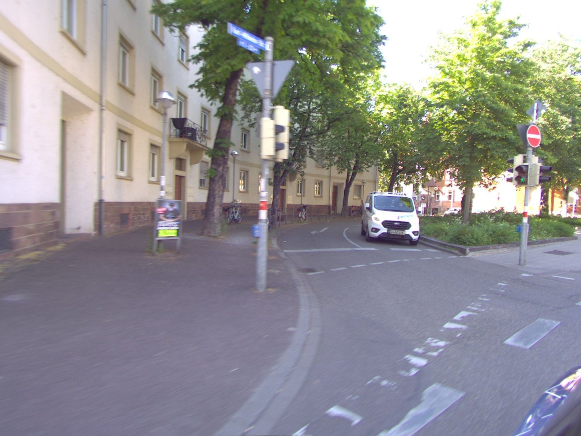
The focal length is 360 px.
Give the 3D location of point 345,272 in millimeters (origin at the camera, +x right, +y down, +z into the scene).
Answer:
(1236, 1179, 8275)

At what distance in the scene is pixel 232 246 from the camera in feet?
34.6

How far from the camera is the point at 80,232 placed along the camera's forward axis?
391 inches

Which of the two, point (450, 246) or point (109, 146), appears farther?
point (450, 246)

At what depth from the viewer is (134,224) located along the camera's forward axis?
13.4m

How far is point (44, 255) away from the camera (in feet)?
22.7

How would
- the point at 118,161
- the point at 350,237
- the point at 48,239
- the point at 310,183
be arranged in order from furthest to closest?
the point at 310,183 → the point at 350,237 → the point at 118,161 → the point at 48,239

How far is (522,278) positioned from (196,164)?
16.6 m

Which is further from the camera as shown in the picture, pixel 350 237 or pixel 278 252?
pixel 350 237

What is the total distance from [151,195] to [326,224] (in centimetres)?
1269

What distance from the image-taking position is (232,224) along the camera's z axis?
1898 cm

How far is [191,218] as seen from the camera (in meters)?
19.9

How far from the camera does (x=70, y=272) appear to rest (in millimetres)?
5851

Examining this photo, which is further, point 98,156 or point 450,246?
point 450,246

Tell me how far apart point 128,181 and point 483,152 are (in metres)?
15.2

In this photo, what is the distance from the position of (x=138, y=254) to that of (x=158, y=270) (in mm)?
1855

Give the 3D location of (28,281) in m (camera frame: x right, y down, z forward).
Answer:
(-3.87, 0.90, 5.10)

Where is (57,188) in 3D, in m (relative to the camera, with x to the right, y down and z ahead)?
(-5.38, -0.66, 8.01)

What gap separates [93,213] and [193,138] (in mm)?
8480

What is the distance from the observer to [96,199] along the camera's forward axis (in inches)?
405

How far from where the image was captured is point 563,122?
20.1 metres

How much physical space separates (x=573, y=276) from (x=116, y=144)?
13321 millimetres

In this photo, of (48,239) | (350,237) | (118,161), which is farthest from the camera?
(350,237)
